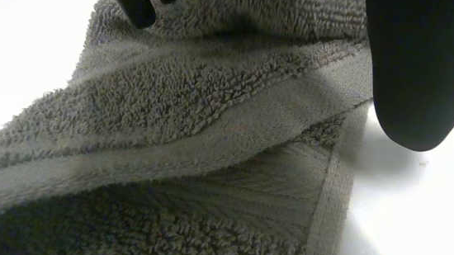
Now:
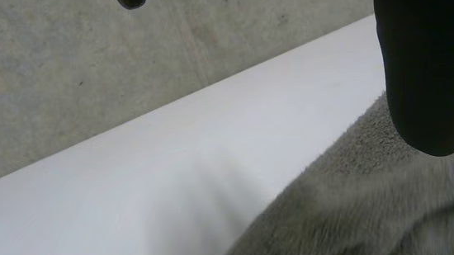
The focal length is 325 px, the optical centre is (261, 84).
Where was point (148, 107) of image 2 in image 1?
out of view
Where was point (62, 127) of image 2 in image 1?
out of view
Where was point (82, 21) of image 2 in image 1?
out of view
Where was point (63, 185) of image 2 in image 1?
out of view
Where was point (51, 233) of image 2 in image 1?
out of view
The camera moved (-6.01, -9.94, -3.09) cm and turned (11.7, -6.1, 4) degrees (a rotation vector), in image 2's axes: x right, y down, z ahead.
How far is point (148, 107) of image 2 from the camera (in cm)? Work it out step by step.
Match in image 1: out of view, so can't triangulate
Depth by eye ≈ 62.9 cm
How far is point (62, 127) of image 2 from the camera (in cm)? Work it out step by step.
Match in image 1: out of view, so can't triangulate
Depth by eye ≈ 57.1 cm
